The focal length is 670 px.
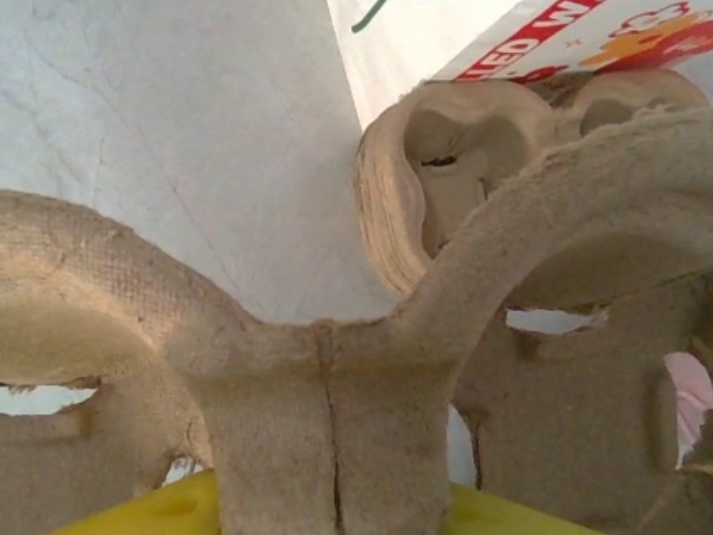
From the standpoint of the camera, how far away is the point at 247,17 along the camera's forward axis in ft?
1.239

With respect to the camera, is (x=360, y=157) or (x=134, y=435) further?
(x=360, y=157)

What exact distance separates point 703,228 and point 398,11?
276 millimetres

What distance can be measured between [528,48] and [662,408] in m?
0.234

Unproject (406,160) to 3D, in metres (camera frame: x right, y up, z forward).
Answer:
(0.023, 0.050, 0.313)

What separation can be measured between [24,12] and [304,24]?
6.05 inches

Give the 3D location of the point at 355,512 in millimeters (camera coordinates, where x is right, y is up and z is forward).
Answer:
(0, -24, 66)

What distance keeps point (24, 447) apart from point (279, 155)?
28.5 centimetres

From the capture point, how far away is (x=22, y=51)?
32.5 centimetres

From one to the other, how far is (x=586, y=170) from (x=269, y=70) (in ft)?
1.101

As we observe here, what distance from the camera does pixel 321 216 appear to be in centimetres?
37.9

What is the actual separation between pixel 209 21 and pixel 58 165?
11.8cm

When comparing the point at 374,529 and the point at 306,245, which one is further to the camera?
the point at 306,245

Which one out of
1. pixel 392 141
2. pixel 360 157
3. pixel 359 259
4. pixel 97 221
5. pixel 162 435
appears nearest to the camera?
pixel 97 221

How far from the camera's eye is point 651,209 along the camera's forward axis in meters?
0.076

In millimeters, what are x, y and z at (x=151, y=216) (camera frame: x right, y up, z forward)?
(-106, 26, 341)

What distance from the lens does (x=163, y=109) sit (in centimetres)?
35.1

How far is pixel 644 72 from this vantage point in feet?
1.239

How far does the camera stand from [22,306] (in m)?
0.073

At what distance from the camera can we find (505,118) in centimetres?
34.1

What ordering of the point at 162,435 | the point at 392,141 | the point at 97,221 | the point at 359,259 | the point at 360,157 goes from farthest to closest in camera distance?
the point at 359,259 → the point at 360,157 → the point at 392,141 → the point at 162,435 → the point at 97,221

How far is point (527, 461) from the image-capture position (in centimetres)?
11.1

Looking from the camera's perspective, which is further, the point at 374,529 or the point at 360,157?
the point at 360,157
